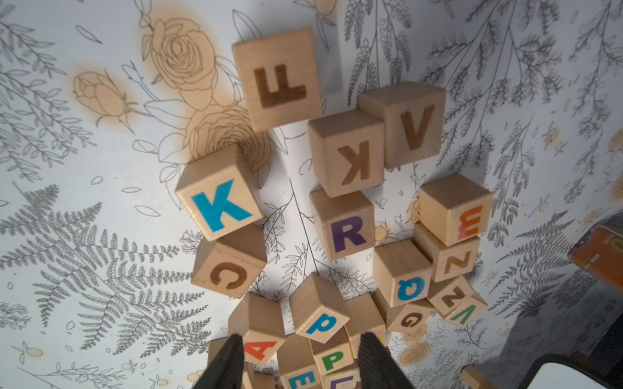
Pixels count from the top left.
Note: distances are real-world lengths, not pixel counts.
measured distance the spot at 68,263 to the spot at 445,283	25 centimeters
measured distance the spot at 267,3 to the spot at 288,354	22 centimeters
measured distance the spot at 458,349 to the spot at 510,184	21 centimeters
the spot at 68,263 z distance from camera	13 centimeters
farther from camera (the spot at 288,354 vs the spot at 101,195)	The spot at 288,354
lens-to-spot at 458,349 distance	31 centimeters
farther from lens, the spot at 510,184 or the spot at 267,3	The spot at 510,184
